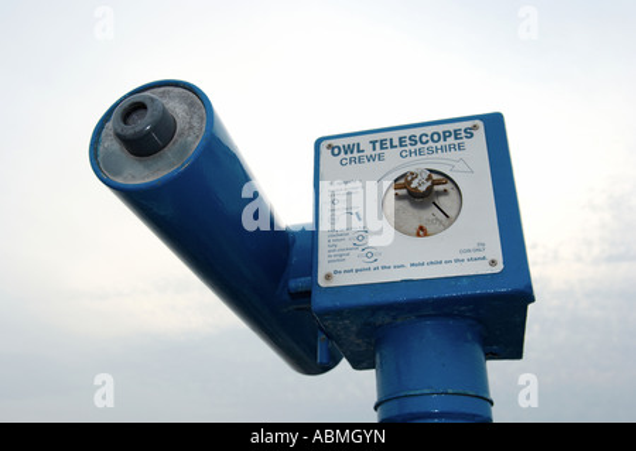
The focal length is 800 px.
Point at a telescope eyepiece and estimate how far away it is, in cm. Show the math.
Location: (143, 125)
Edge pixels: (123, 101), (164, 147)
Size in pixels = sqrt((164 - 123)**2 + (147 - 101)**2) = 62 px
Real size ~ 6.3 cm
Distance from the camera = focal length * real size / size in pixels = 800 * 6.3 / 62 = 81.3 cm
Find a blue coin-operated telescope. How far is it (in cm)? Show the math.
Location: (358, 255)
Edge pixels: (95, 132), (523, 323)
Size in pixels = sqrt((523 - 95)**2 + (323 - 132)**2) = 469 px
Real size ~ 50.7 cm
Distance from the camera = focal length * real size / size in pixels = 800 * 50.7 / 469 = 86.5 cm
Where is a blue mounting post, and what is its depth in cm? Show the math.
Location: (431, 372)
Edge pixels: (376, 359), (486, 383)
Size in pixels = sqrt((486 - 376)**2 + (383 - 359)**2) = 113 px
Real size ~ 12.0 cm
Distance from the camera = focal length * real size / size in pixels = 800 * 12.0 / 113 = 85.0 cm
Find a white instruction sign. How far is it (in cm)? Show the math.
Location: (406, 205)
Edge pixels: (318, 224), (492, 188)
Size in pixels = sqrt((492 - 318)**2 + (224 - 188)**2) = 178 px
Real size ~ 19.5 cm
Distance from the camera = focal length * real size / size in pixels = 800 * 19.5 / 178 = 87.6 cm
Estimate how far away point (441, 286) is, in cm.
83.0
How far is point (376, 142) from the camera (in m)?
0.940
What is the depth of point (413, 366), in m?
0.859
